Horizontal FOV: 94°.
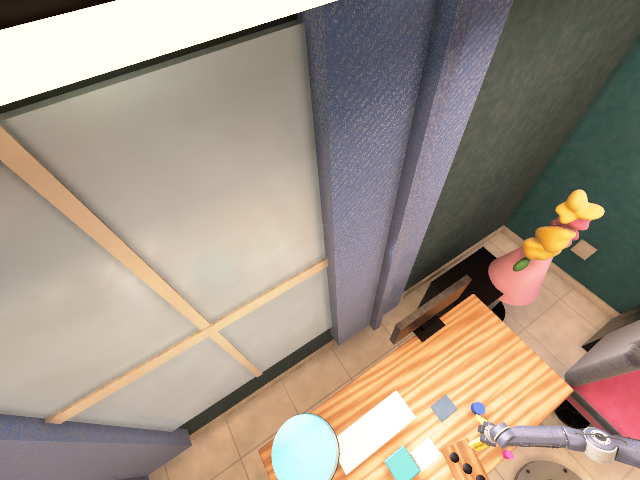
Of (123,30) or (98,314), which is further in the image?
(98,314)

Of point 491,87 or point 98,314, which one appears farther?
point 491,87

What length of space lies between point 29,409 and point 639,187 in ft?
11.246

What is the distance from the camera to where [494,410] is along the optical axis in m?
1.654

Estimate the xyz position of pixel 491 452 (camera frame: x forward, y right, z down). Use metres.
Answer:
(1.549, 0.886, 1.098)

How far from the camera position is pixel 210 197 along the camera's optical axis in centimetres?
80.6

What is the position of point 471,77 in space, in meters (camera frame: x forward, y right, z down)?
(0.935, 0.472, -0.506)

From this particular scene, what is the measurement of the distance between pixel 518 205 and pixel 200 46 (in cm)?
315.1

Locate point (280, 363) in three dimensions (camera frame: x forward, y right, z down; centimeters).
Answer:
(224.7, -29.6, 92.5)

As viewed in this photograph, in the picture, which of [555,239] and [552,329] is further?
[552,329]

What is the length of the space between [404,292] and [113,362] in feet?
7.543

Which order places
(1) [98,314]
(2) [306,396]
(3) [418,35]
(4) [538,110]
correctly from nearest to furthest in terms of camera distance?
1. (3) [418,35]
2. (1) [98,314]
3. (4) [538,110]
4. (2) [306,396]

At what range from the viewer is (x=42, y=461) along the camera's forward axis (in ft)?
3.645

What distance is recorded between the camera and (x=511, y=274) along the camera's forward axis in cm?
207.6

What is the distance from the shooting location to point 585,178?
7.515 ft

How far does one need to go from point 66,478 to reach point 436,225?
2.340m

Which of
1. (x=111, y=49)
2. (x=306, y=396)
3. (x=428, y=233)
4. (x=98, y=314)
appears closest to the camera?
(x=111, y=49)

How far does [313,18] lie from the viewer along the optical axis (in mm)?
595

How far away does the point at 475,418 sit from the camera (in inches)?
64.50

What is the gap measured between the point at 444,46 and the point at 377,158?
335 mm

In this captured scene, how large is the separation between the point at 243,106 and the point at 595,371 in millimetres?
2143

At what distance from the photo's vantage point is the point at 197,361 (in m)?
1.412

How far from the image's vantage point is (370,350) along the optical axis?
259.9 centimetres
